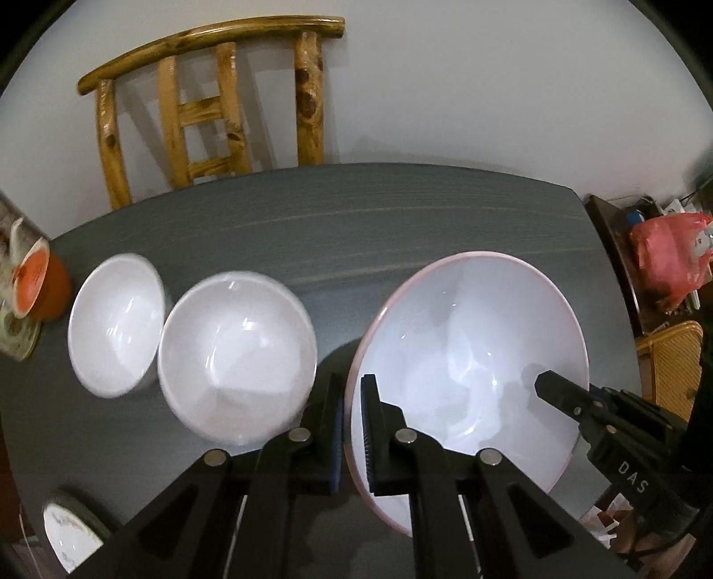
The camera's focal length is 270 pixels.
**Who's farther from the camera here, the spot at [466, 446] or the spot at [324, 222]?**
the spot at [324, 222]

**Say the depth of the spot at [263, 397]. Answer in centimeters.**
20.9 cm

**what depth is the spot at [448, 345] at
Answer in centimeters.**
17.1 cm

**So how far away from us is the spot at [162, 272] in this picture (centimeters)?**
23.5 cm

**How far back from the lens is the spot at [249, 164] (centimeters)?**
37.6 cm

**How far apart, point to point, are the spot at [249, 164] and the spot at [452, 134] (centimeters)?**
40.8 cm

